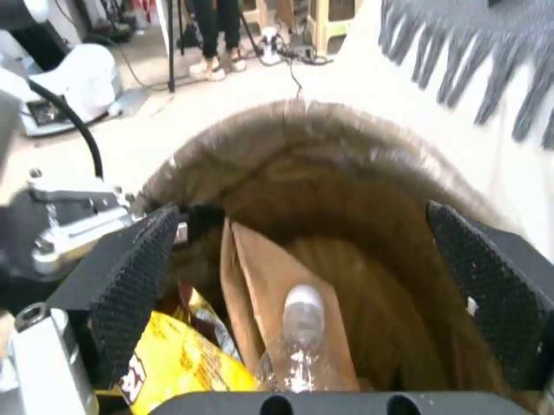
1. Tell which is farther away: the point at <515, 211> or the point at <437, 63>.
1. the point at <437, 63>
2. the point at <515, 211>
1. the point at <437, 63>
2. From this vantage point, how far off is the point at <208, 17>?
1. 244.0 cm
2. 167.3 cm
3. 355.9 cm
4. 114.7 cm
2. 167.3 cm
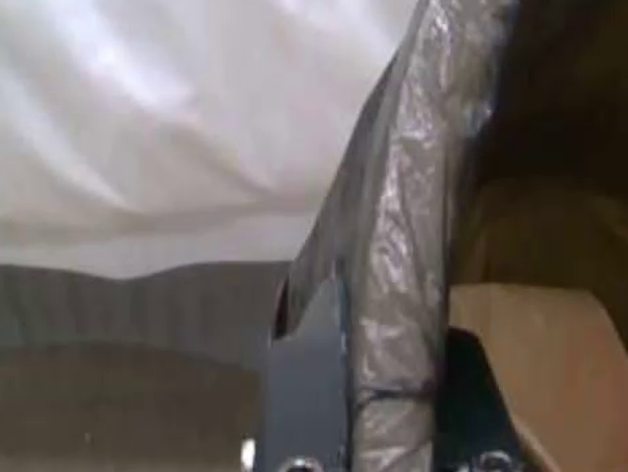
3. From this vantage point, how far off is the point at <174, 190>?
1. 42.5 cm
2. 9.7 cm
3. 89.1 cm
4. 20.3 cm
1. 42.5 cm
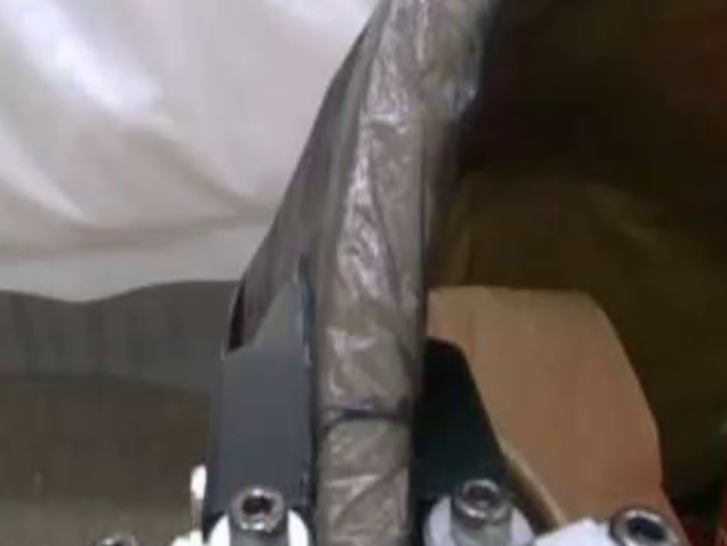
4. From this vantage point, how far off is the trash bin near <373, 252>?
1. 54.6 cm
2. 11.6 cm
3. 25.1 cm
2. 11.6 cm
